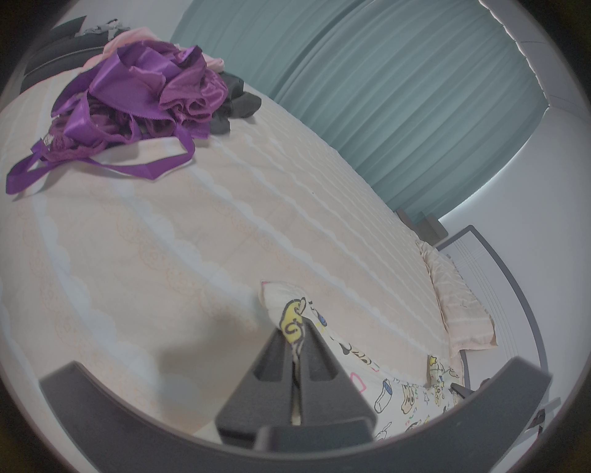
So how far away from us is the surface at (407,261) in this picture, in cm?
48.4
The surface at (383,214) and the surface at (361,293): which of them is farther from the lens?
surface at (383,214)
Any idea how far the surface at (355,122) is from the surface at (361,293), in cm?
124.9
How far off is the surface at (358,166) from whoever took this picture, in cm?
116.3
Tell me how far it is between the surface at (230,97) and the surface at (407,261). Use cm.
67.8
How much distance separates the camera from the surface at (230,97), in cm?
23.8
Is it the surface at (245,306) or the surface at (355,122) that's closer to the camera?
surface at (245,306)
